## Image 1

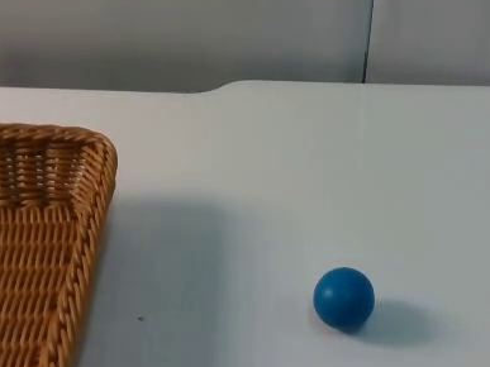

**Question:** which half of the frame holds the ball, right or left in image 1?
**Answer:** right

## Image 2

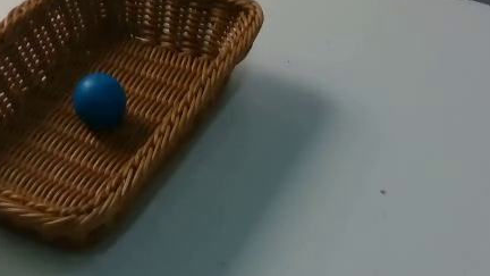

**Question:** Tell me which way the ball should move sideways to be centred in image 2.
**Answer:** right

